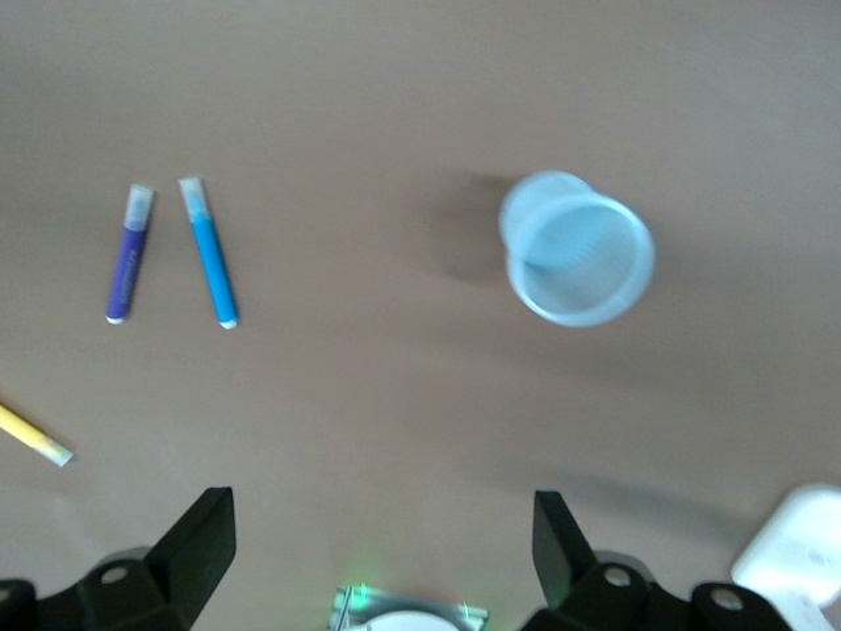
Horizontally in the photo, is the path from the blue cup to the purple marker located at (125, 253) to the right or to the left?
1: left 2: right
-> 1
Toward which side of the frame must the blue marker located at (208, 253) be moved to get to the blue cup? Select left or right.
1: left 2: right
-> 2
